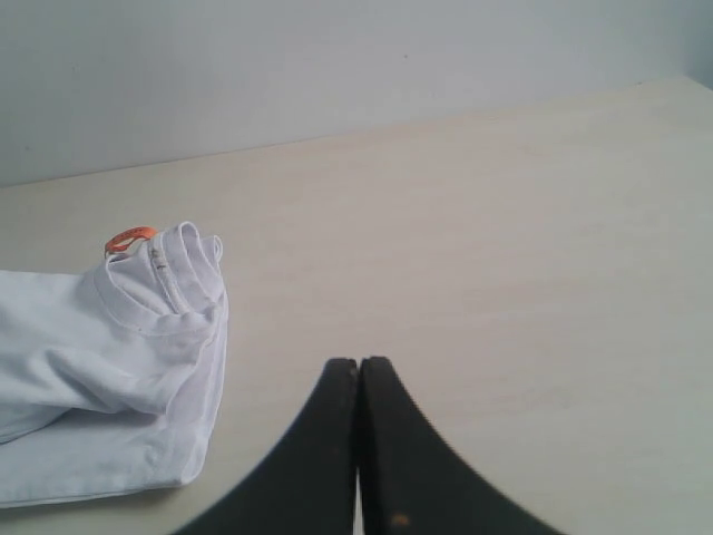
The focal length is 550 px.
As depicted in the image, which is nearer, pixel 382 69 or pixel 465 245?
pixel 465 245

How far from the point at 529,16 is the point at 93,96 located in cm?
49.4

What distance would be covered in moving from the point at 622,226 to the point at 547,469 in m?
0.234

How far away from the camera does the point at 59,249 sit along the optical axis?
537 mm

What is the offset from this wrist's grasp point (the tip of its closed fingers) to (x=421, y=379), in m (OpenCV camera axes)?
(0.040, 0.049, 0.221)

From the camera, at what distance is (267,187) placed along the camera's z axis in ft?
1.914

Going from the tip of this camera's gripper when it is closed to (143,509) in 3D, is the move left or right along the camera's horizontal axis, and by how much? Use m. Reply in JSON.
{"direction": "left", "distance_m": 0.115}

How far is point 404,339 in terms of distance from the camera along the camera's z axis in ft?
1.220

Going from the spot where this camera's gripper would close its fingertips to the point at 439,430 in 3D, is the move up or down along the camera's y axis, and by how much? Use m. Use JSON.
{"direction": "down", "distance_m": 0.070}

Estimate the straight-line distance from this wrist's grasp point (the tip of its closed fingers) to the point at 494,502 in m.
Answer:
0.055

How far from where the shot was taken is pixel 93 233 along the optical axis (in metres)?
0.555

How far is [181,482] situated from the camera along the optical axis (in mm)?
295

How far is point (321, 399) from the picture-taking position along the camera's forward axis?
3.75 inches

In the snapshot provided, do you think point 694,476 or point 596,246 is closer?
point 694,476

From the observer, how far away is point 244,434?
32.7 cm

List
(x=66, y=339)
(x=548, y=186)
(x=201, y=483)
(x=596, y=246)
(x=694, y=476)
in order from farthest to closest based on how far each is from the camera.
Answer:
1. (x=548, y=186)
2. (x=596, y=246)
3. (x=66, y=339)
4. (x=201, y=483)
5. (x=694, y=476)

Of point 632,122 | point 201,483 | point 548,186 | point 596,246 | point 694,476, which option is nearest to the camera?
point 694,476

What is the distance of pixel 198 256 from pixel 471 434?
0.241 m

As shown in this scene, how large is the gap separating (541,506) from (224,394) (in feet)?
0.646

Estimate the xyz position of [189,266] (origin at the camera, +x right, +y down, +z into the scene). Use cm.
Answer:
(-12.4, 1.6, 41.5)

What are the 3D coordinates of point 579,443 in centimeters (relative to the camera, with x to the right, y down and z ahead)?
(11.9, 10.4, 29.2)

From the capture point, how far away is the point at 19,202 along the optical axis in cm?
64.0

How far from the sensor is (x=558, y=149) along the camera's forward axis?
560mm

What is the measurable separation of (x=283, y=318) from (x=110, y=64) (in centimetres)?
38.6

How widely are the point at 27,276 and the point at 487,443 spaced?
0.380 m

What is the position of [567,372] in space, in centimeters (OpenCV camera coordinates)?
(12.7, 7.6, 33.0)

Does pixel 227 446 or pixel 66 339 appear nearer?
pixel 227 446
